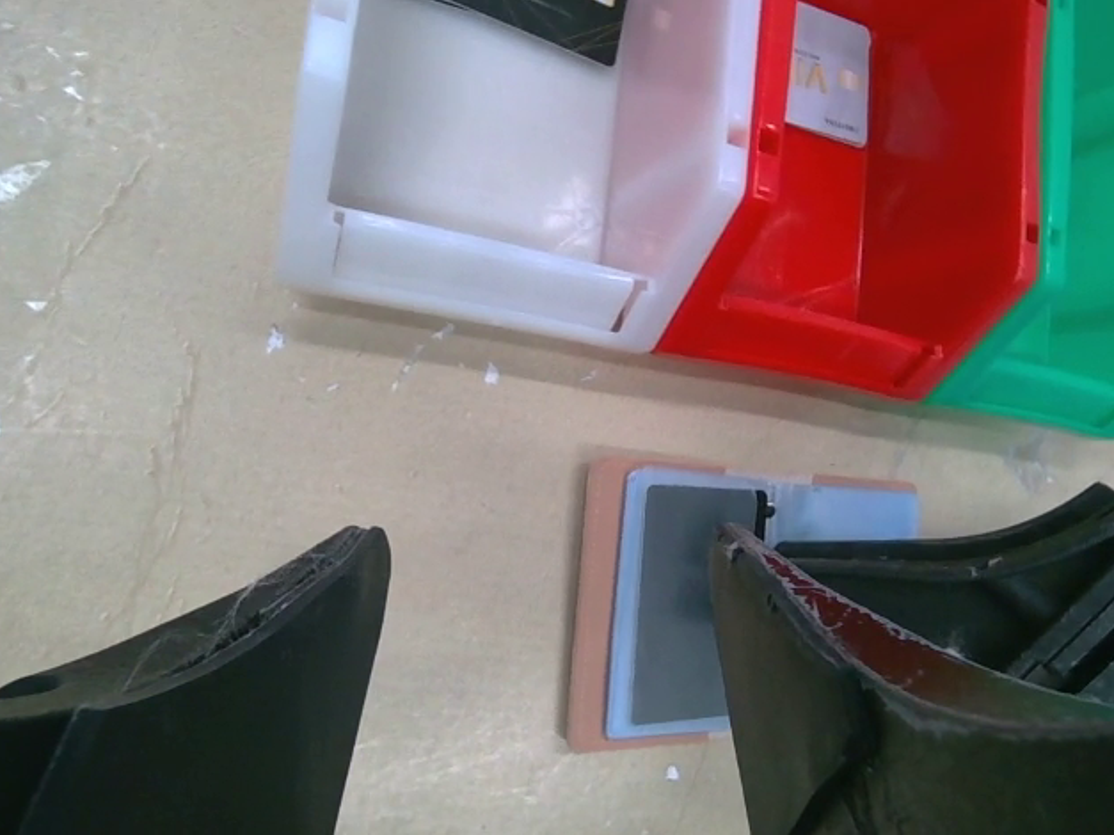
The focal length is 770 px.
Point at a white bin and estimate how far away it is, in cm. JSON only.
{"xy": [519, 176], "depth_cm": 27.4}
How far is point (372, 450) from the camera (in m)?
0.250
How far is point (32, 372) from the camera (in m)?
0.214
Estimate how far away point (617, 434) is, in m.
0.284
